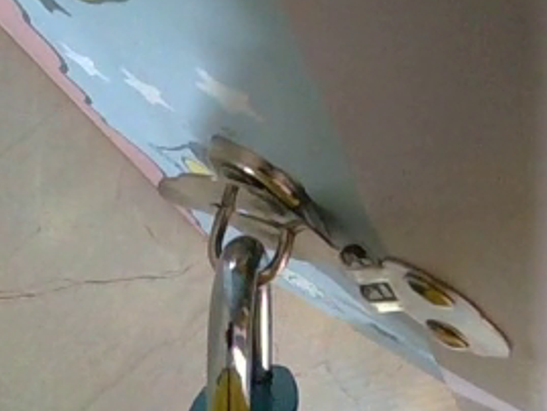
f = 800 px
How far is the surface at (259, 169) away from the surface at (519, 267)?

1.1 inches

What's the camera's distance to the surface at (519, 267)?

2.8 inches

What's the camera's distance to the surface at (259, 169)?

3.2 inches

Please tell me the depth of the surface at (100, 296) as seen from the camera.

5.6 inches

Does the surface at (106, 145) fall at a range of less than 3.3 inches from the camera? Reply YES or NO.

NO

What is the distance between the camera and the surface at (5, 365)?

5.1 inches

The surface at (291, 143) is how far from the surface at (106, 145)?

2.4 inches

